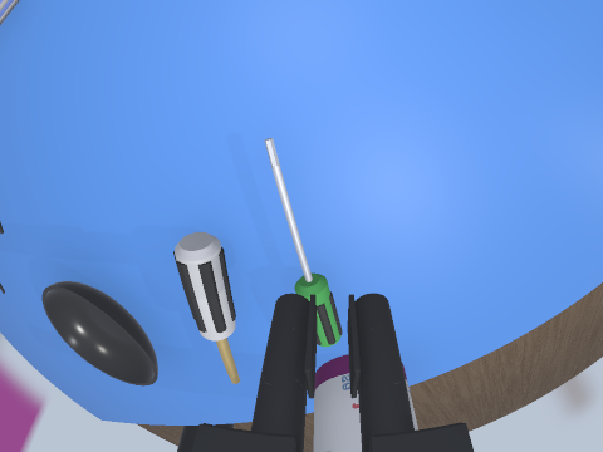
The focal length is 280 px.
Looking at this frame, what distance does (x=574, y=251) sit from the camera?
0.393ft

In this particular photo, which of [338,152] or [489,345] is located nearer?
[338,152]

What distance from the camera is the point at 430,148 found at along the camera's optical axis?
102 mm

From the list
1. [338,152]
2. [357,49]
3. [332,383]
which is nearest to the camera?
[357,49]

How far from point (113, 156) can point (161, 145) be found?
3.0 cm

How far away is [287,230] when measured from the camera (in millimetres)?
125

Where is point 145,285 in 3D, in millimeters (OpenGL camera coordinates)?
(-97, -36, -151)

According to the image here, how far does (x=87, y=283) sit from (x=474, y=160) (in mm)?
246

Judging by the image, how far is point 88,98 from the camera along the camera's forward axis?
0.098m

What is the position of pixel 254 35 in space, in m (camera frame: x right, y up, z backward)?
(-0.019, 0.070, -0.086)

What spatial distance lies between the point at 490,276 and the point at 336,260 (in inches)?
3.61

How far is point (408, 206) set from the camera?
11.5 cm

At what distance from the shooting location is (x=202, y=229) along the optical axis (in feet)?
0.421

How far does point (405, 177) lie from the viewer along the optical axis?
10.9 cm

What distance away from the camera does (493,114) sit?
0.091m

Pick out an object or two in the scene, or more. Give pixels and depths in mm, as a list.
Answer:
- screwdriver (309, 281): 126 mm
- bowl (101, 332): 180 mm

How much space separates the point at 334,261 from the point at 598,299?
9.259 ft

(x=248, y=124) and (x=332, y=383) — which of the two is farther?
(x=332, y=383)
